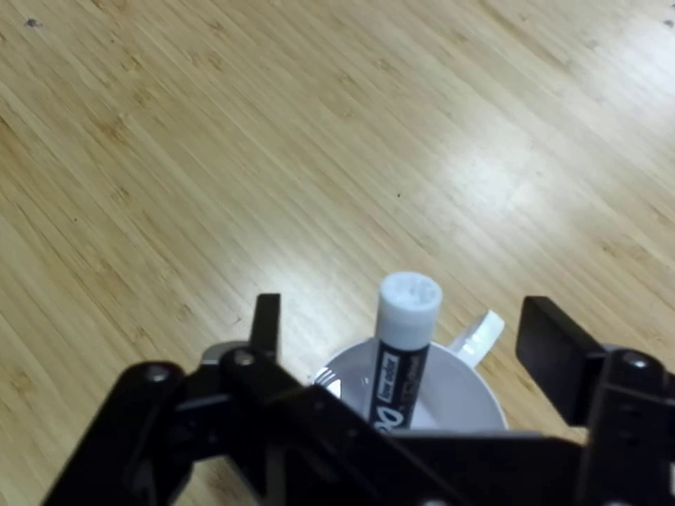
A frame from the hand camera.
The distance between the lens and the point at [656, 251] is 28.4 centimeters.
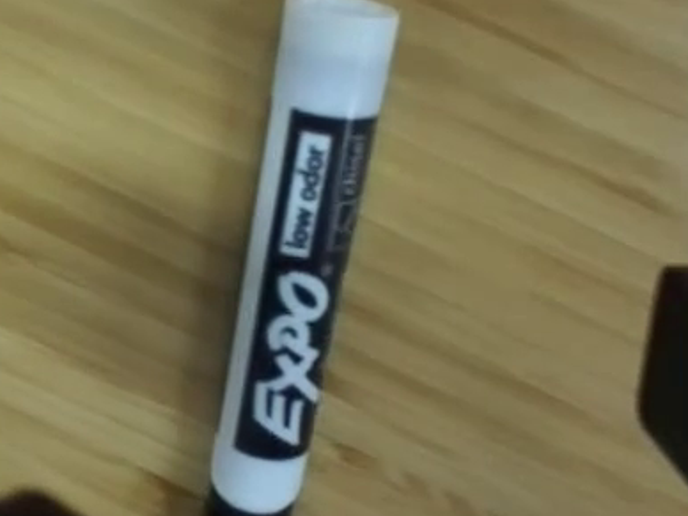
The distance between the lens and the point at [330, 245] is 22.9 centimeters.
